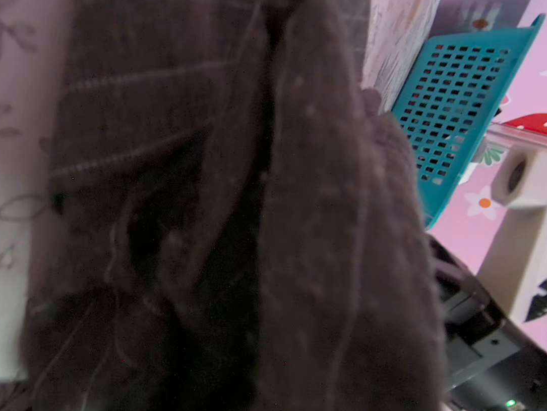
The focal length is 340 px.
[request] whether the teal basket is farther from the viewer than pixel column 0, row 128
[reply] yes
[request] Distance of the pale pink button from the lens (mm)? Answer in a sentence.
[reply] I can't answer that: there isn't a pale pink button in the photo.
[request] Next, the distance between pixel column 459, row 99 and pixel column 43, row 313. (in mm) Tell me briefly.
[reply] Best guess: 526 mm.
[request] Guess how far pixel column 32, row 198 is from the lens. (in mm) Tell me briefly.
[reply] Roughly 54 mm from the viewpoint.
